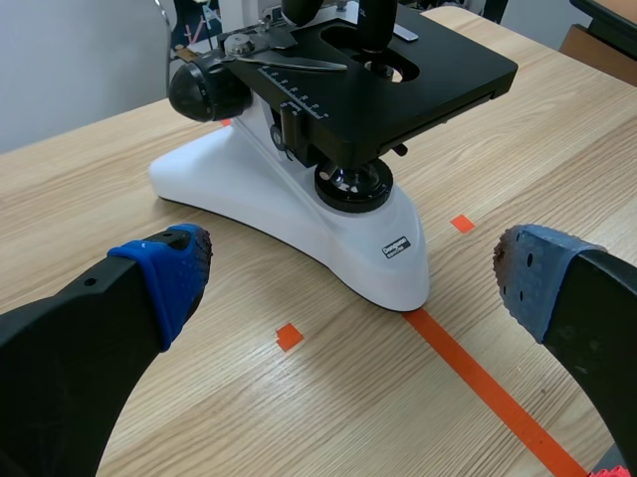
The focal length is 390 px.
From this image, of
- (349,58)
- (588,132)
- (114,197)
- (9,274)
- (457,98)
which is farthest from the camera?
(588,132)

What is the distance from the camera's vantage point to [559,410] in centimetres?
29.3

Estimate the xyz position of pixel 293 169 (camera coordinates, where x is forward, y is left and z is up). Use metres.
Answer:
(0.341, 0.025, 0.066)

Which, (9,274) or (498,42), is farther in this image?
(498,42)

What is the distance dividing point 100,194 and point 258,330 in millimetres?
243

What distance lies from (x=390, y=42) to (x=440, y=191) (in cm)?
20.3

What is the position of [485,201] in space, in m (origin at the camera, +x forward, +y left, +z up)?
(0.428, -0.179, 0.049)

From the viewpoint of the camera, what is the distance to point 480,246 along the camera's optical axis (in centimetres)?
38.8

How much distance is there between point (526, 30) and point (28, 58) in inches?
77.75

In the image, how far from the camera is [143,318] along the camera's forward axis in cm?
9.0

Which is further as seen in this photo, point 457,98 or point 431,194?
point 431,194

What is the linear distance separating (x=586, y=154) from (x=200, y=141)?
0.462m

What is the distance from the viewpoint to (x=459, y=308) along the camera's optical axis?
1.134 ft

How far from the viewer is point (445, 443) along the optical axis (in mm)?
278

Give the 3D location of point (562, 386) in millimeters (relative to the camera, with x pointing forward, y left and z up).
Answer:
(305, -190, -111)

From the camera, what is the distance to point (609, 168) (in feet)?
1.534

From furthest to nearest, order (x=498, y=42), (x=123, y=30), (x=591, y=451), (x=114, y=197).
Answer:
(x=123, y=30)
(x=498, y=42)
(x=114, y=197)
(x=591, y=451)

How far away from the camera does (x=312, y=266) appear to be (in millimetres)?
368

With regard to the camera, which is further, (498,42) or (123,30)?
(123,30)

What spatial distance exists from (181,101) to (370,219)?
17.5 centimetres

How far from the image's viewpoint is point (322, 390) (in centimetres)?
29.9

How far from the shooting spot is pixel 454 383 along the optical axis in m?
0.305

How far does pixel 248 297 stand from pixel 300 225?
8.0cm
